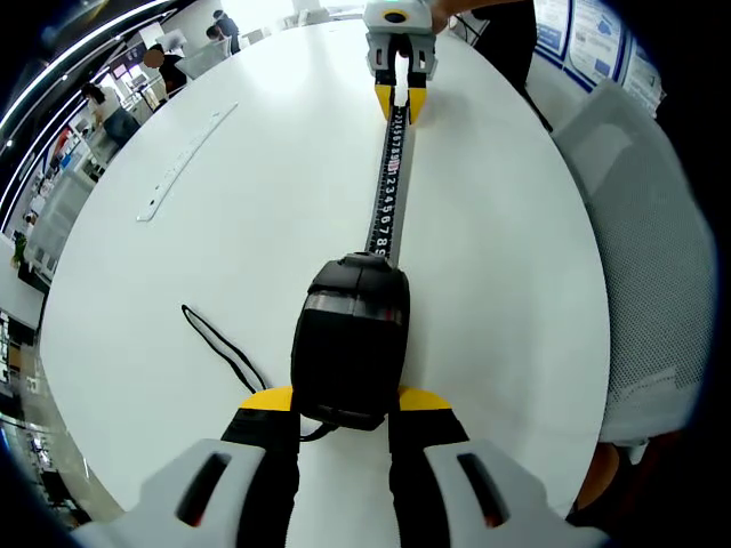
**Question:** Is the case located at (348, 336) in excess of 1.5 inches from the lens?
A) Yes
B) No
**Answer:** A) Yes

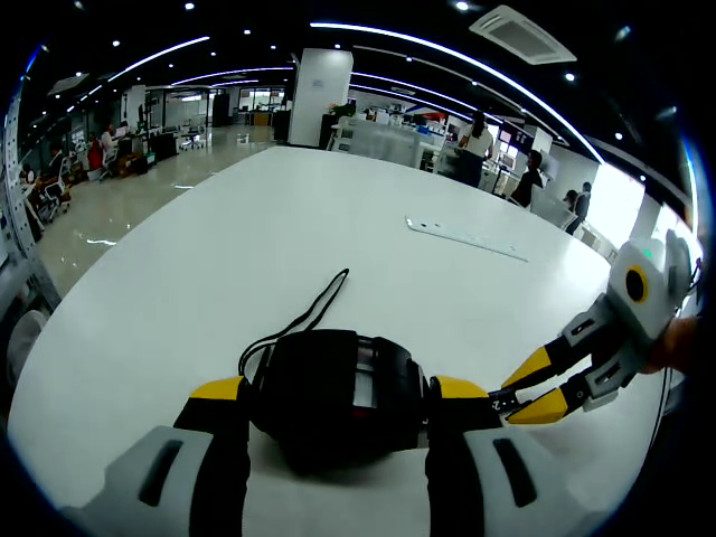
**Question:** Is the black tape located at (336, 386) in excess of 2.2 inches from the lens?
A) Yes
B) No
**Answer:** A) Yes

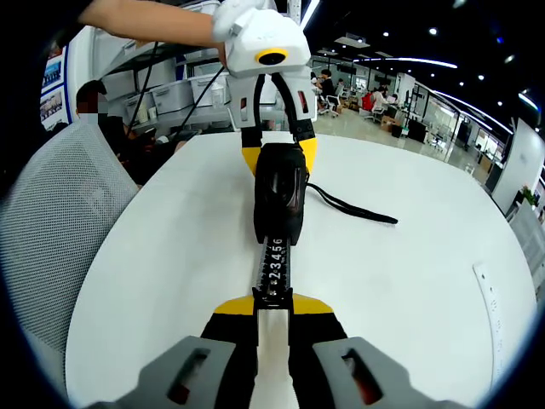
**Question:** Is the blade located at (275, 264) in excess of 10 inches from the lens?
A) No
B) Yes
**Answer:** A) No

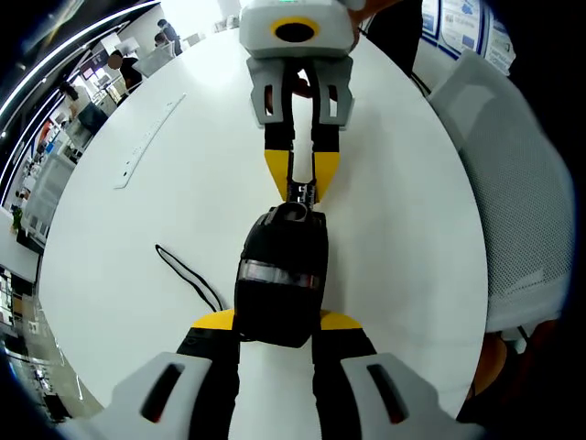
**Question:** Is the tape measure located at (280, 275) in excess of 2 inches from the lens?
A) Yes
B) No
**Answer:** A) Yes

